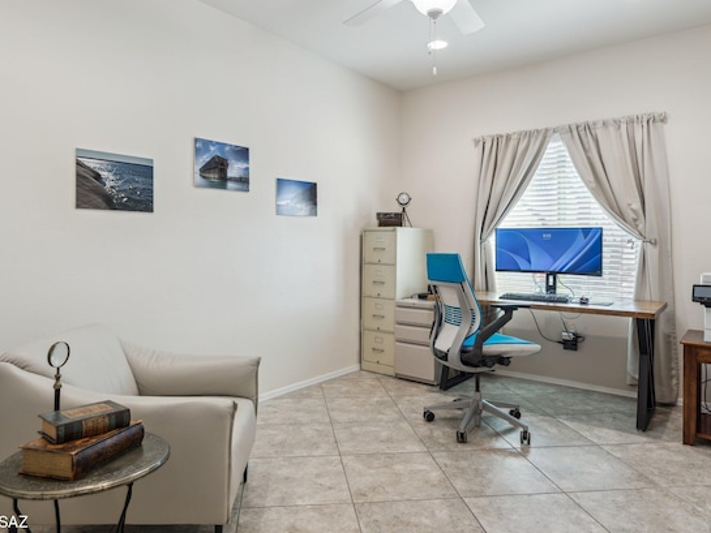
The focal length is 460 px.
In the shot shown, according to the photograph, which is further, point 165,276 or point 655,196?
point 655,196

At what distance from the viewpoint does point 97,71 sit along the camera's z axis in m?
2.59

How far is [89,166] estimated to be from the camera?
255 cm

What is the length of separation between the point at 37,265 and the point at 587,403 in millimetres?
3903

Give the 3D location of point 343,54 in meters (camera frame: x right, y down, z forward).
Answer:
(-0.11, -1.85, 4.05)

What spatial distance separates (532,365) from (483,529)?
2642 millimetres

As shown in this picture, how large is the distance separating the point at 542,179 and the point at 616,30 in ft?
4.07

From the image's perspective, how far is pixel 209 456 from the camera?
5.31 feet

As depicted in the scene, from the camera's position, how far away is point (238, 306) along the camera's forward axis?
3.42 m

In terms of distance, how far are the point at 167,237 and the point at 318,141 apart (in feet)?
5.68

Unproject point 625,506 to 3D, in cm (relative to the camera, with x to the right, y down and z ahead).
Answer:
(125, 112, 222)

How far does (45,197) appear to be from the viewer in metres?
2.38

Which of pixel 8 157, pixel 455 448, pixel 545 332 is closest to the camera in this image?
pixel 8 157

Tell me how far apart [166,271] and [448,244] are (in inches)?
112

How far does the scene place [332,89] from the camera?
4238 mm

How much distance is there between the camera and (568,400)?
3777mm

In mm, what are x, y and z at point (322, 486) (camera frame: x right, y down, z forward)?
(-167, 1111, 2318)

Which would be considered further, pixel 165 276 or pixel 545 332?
pixel 545 332

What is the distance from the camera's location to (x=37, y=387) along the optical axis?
5.27 feet

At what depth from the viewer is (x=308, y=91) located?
3993 millimetres

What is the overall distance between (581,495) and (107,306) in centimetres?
273

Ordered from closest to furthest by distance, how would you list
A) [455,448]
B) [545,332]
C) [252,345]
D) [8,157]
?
[8,157] → [455,448] → [252,345] → [545,332]

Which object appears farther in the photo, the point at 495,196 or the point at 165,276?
the point at 495,196
